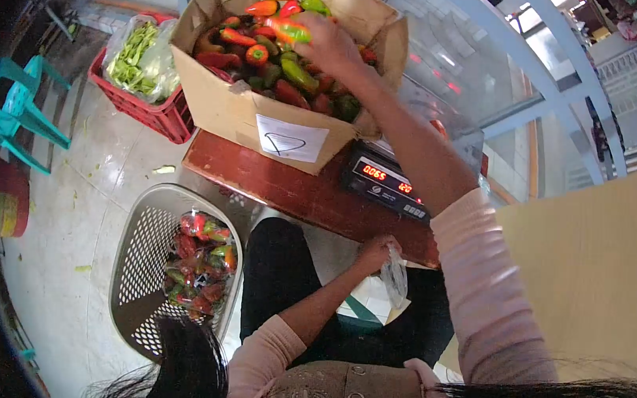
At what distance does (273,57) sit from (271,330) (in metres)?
0.480

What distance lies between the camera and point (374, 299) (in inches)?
36.43

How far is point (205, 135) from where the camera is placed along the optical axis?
49.2 cm

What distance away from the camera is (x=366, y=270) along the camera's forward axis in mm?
459

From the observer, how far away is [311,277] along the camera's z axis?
0.488m

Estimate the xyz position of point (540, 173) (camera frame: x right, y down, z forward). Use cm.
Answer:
(174.2, -16.6, 130.8)

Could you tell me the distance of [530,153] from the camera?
134.7 cm

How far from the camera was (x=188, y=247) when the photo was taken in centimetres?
75.2

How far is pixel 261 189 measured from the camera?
0.516 metres

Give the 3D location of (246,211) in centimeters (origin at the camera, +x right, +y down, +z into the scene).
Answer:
(-27.9, 5.0, 90.8)

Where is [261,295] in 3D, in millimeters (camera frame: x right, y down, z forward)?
(-120, 196, 459)

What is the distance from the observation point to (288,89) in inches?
14.20

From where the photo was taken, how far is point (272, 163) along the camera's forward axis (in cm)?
52.7
